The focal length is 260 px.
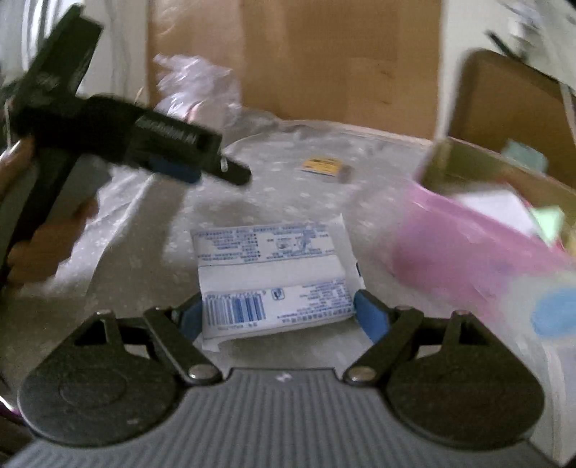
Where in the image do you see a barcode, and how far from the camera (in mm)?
(235, 309), 113 mm

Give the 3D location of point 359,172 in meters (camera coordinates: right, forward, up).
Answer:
(0.105, 0.344, 0.086)

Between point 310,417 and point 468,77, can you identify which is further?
point 468,77

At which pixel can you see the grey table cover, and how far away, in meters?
[252, 202], 0.261 meters

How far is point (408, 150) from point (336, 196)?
0.26m

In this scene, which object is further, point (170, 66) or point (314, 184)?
point (170, 66)

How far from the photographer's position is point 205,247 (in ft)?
0.41

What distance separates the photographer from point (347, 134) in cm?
46.9

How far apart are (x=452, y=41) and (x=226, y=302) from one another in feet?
1.67

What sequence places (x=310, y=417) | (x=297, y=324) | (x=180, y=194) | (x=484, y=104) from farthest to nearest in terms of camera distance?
(x=484, y=104)
(x=180, y=194)
(x=297, y=324)
(x=310, y=417)

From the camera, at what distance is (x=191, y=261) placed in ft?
0.61

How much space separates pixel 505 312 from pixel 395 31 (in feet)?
1.48

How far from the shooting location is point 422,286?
0.530 feet

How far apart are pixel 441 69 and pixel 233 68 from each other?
41.3 cm

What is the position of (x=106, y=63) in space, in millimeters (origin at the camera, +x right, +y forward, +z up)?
(-529, 542, 519)

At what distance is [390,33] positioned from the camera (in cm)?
33.0

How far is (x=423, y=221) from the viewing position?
5.75 inches

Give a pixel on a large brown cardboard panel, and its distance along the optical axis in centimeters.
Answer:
[324, 54], 40.0 centimeters

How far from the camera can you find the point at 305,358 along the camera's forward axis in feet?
0.41

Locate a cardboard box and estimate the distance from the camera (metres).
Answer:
(479, 162), 0.314 metres

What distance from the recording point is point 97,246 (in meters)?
0.20

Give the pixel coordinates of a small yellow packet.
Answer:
(324, 166)
